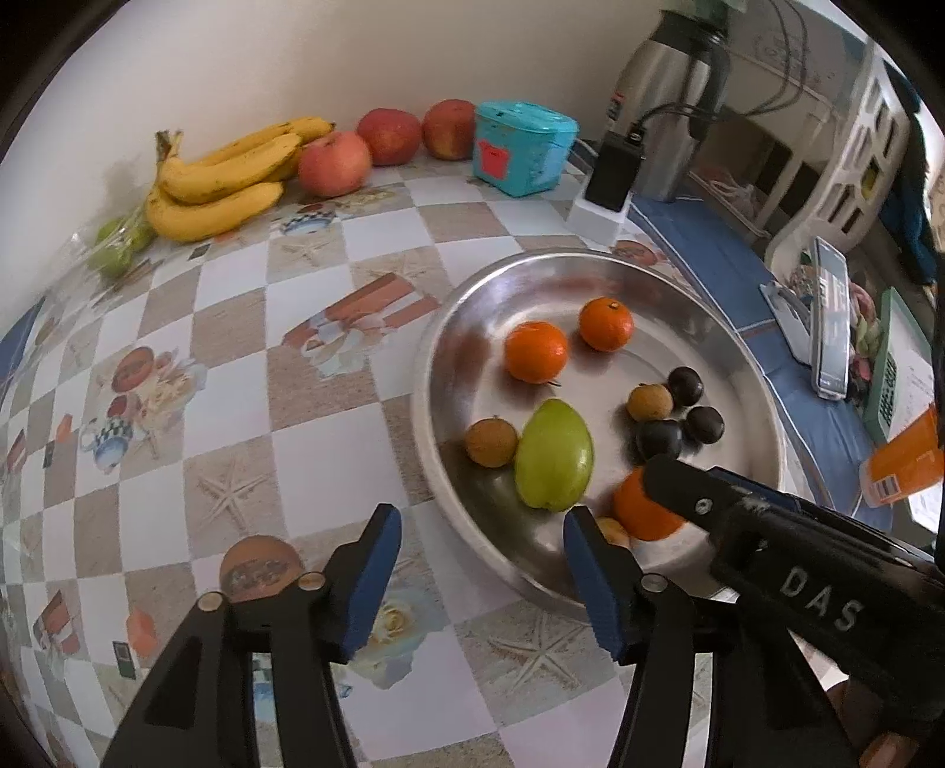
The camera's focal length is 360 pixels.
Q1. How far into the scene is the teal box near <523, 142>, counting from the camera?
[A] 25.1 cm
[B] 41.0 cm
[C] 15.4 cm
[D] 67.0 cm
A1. A

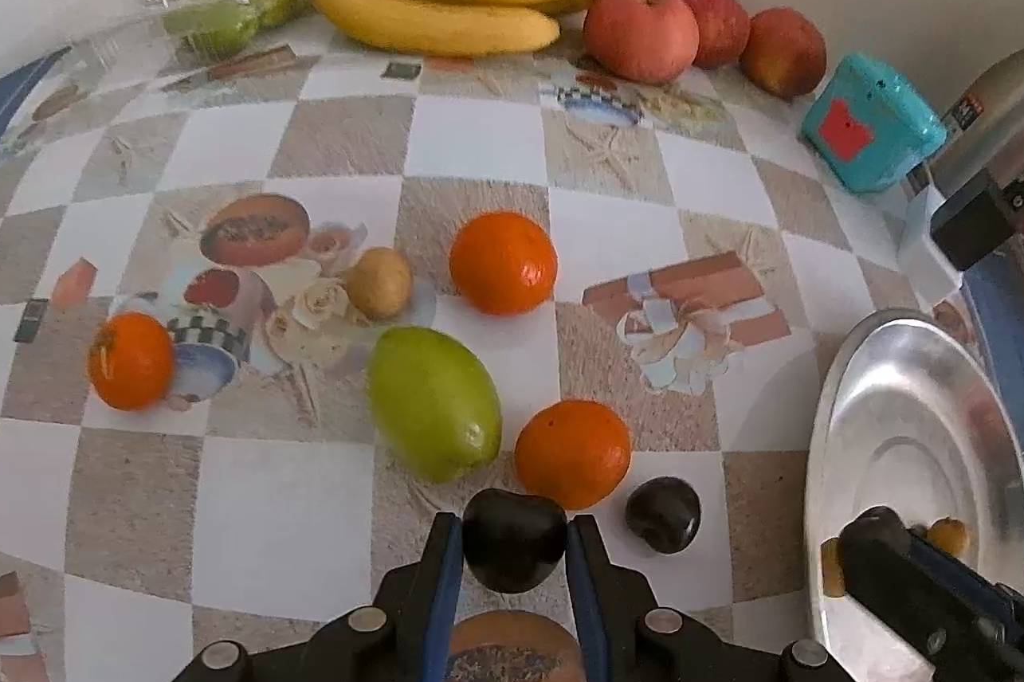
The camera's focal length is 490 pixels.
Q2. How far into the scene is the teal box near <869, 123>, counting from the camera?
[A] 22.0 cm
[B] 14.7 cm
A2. A

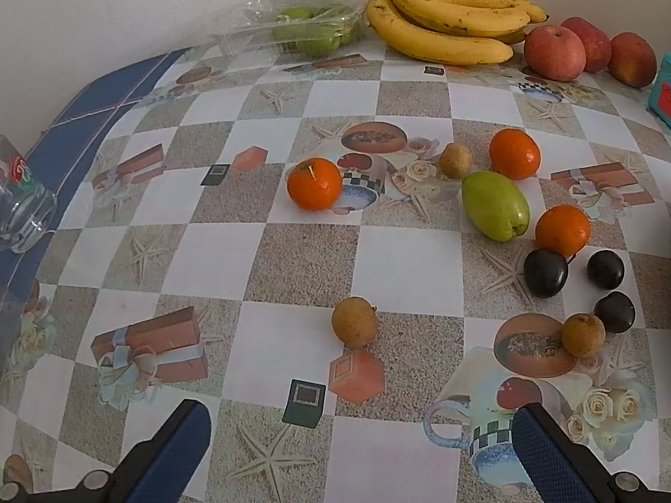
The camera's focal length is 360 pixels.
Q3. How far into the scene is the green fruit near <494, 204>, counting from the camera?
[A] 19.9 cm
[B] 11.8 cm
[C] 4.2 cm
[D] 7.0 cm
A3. A

